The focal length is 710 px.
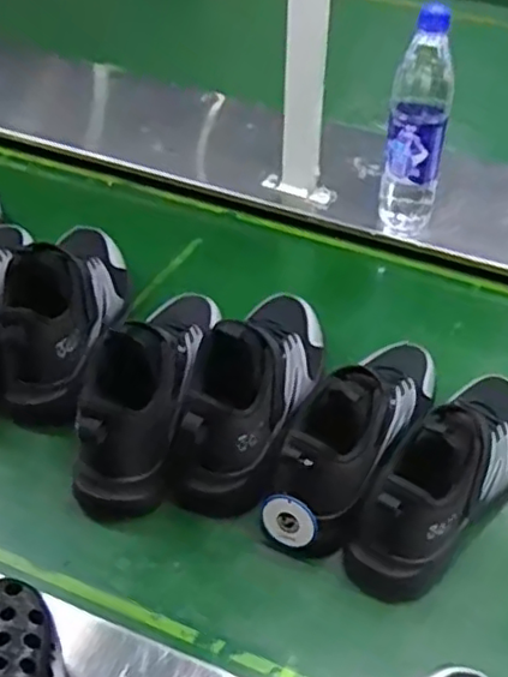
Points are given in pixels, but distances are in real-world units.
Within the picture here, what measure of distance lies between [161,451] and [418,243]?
1.471 feet

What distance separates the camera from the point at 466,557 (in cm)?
55.8

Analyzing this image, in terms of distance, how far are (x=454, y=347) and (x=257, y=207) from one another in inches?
13.99

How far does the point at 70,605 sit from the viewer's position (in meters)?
0.508

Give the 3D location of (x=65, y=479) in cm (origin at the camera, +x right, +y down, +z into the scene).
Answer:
(-16.4, 12.5, 62.4)

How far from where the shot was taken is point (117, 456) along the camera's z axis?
57.0cm

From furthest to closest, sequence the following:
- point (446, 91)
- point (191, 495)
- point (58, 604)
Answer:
point (446, 91)
point (191, 495)
point (58, 604)

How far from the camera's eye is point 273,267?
982 millimetres

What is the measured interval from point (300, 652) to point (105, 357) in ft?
0.921

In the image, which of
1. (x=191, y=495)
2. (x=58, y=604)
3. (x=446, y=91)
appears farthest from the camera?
(x=446, y=91)

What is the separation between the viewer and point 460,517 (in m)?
0.520

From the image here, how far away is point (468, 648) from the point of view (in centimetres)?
49.5

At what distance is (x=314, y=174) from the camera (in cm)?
94.0

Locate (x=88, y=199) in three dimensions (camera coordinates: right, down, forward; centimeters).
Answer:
(-22.4, -18.2, 104.4)

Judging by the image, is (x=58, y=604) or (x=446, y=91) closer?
(x=58, y=604)

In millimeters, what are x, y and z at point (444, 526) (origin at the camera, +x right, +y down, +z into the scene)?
(144, 140, 509)

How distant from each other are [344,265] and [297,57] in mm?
242

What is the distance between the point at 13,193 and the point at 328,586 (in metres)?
0.745

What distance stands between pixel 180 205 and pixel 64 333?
15.42 inches

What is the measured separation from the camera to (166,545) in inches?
22.52

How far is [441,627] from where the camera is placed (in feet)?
1.668
